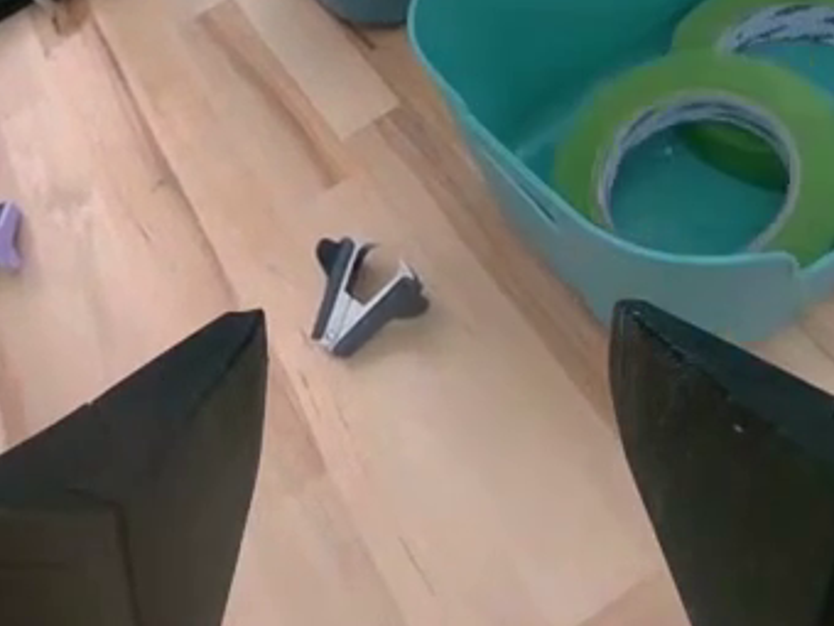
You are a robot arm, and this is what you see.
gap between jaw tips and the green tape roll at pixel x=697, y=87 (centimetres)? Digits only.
28.2

